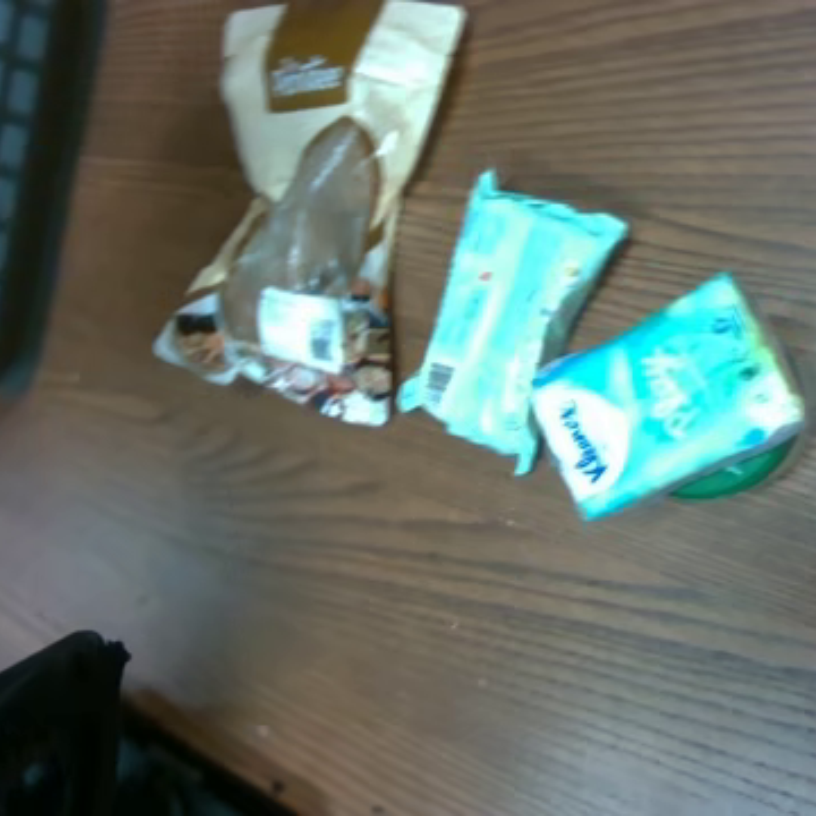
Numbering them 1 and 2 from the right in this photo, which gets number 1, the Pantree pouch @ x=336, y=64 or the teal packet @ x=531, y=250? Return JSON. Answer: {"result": "the teal packet"}
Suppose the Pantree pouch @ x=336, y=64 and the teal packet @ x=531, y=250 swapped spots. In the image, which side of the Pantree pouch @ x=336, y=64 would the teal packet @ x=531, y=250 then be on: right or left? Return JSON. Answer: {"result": "left"}
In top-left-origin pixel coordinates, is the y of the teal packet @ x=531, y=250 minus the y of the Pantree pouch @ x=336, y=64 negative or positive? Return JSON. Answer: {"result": "positive"}
